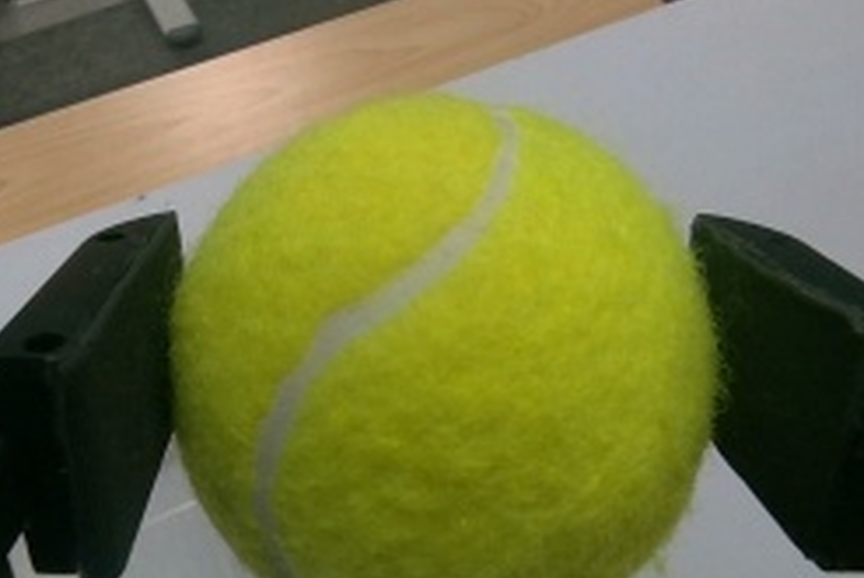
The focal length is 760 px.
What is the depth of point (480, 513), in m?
0.078
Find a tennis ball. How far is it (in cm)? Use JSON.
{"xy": [442, 338], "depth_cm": 7.6}
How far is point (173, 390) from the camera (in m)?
0.100
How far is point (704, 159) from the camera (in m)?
0.345
